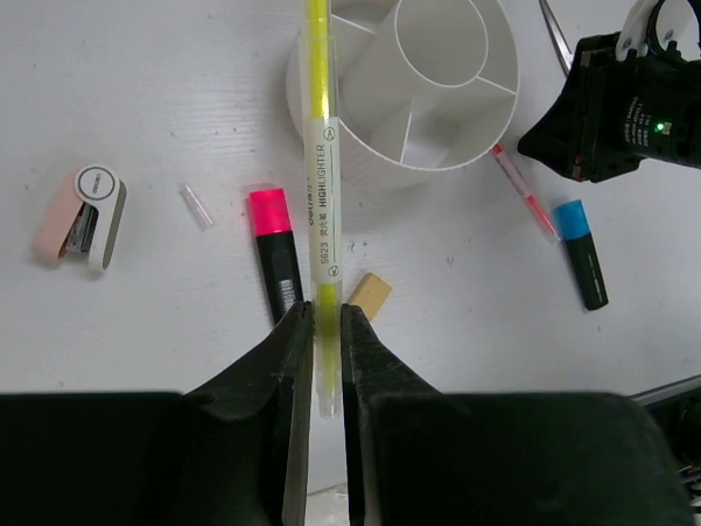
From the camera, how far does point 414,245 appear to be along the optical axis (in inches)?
14.96

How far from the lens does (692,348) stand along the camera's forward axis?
1.603ft

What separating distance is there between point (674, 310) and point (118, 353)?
531 millimetres

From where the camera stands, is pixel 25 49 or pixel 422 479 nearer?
pixel 422 479

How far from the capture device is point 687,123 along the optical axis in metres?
0.27

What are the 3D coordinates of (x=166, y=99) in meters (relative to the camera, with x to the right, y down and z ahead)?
(-0.130, -0.115, 0.319)

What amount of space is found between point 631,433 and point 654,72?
0.33m

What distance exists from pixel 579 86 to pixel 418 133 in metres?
0.12

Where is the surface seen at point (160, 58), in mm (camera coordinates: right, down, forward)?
(-134, -144, 318)

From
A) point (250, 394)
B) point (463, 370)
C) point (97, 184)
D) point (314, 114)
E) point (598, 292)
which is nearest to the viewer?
point (250, 394)

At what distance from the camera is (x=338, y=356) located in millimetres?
144

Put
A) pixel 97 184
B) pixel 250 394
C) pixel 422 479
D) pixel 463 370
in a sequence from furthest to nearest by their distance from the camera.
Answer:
1. pixel 463 370
2. pixel 97 184
3. pixel 250 394
4. pixel 422 479

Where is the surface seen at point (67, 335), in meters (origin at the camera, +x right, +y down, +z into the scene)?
(-0.184, 0.047, 0.293)

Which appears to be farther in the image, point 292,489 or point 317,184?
point 317,184

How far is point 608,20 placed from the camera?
0.46 meters

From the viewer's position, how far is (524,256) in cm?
41.7

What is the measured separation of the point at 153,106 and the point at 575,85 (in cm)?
30.4

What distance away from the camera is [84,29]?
30.3cm

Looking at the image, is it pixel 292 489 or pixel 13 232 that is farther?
pixel 13 232

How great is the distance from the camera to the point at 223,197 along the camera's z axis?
330 mm

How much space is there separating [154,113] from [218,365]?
18.3cm

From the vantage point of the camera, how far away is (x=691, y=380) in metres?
0.49

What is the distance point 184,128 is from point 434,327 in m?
0.25
